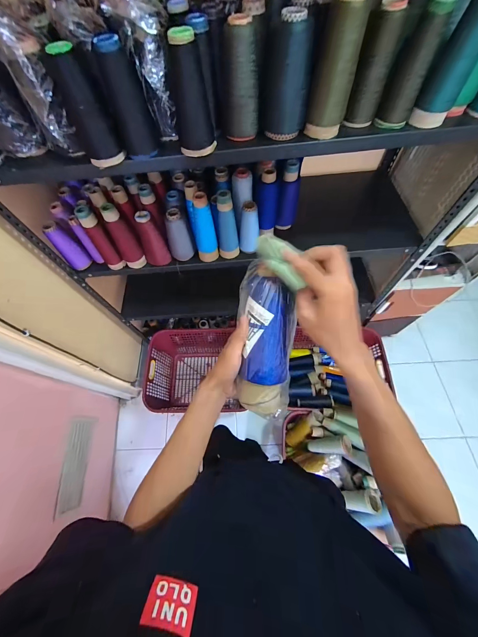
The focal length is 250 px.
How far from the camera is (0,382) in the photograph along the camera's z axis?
75.8 centimetres

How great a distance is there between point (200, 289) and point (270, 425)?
837mm

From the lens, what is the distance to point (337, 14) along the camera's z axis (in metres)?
0.362

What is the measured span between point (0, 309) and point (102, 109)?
0.558 metres

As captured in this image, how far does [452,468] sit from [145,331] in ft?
6.035

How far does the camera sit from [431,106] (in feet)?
1.548

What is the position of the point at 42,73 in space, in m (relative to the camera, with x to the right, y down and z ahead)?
(-0.327, -0.409, 0.375)

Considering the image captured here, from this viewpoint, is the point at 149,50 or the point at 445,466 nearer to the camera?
the point at 149,50

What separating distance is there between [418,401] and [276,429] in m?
0.936

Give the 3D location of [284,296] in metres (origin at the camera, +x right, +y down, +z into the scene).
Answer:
(0.065, -0.035, 0.375)

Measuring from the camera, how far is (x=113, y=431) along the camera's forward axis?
135.6 centimetres

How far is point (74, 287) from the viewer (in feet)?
2.941

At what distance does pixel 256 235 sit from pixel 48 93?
55.0cm

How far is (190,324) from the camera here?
4.844 ft

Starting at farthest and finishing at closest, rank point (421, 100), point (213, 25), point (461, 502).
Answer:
point (461, 502) > point (421, 100) > point (213, 25)

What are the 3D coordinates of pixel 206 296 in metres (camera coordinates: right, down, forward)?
(-0.196, -0.143, 1.476)

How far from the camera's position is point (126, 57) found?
38.3 centimetres

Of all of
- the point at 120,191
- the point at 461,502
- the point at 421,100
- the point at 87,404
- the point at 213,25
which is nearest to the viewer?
the point at 213,25

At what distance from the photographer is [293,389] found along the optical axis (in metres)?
1.381

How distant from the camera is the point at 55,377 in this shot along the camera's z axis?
3.150 feet

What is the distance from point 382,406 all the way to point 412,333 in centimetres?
161.4

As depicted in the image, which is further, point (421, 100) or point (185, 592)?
point (421, 100)

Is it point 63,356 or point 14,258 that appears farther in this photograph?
point 63,356
